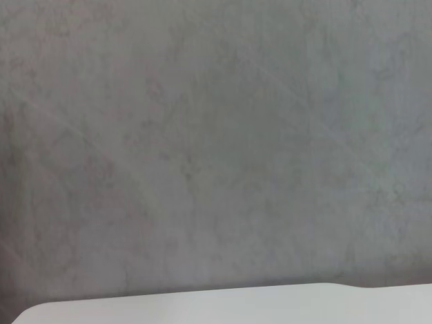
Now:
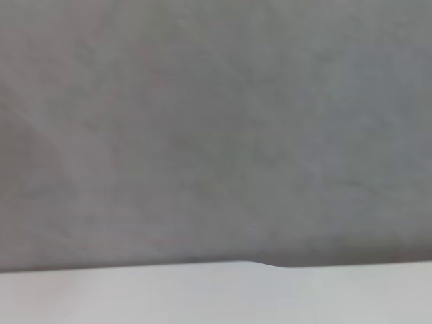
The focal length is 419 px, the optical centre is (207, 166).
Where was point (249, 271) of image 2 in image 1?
[328, 292]
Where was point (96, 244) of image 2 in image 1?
[175, 268]
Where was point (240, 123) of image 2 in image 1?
[308, 146]
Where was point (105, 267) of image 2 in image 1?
[185, 290]
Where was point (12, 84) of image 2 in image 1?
[97, 124]
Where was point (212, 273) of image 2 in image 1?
[290, 294]
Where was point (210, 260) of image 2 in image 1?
[285, 282]
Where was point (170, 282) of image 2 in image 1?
[251, 303]
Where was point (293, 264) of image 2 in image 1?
[371, 284]
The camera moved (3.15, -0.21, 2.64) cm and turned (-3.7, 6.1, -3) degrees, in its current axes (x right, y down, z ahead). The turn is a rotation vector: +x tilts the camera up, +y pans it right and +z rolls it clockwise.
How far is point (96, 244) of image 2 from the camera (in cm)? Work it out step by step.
In image 1: (175, 268)
Lens distortion: small
Without the rotation = (175, 268) rotated by (3.7, -6.1, 3) degrees = (126, 238)
Parallax in x = 126 - 96 = 30 px
Pixels from centre = 126 - 207 = -81 px
Depth = (focal length * move right - pixels from centre * move ahead) / parallax = (419 * 3.15 - (-81) * 2.64) / 30 = (1319.85 - (-213.84)) / 30 = 1533.69 / 30 = 51.1 cm
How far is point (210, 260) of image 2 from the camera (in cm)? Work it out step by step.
In image 1: (285, 282)
Lens distortion: small
Without the rotation = (285, 282) rotated by (3.7, -6.1, 3) degrees = (233, 255)
Parallax in x = 233 - 210 = 23 px
Pixels from centre = 233 - 207 = 26 px
Depth = (focal length * move right - pixels from centre * move ahead) / parallax = (419 * 3.15 - 26 * 2.64) / 23 = (1319.85 - 68.64) / 23 = 1251.21 / 23 = 54.4 cm
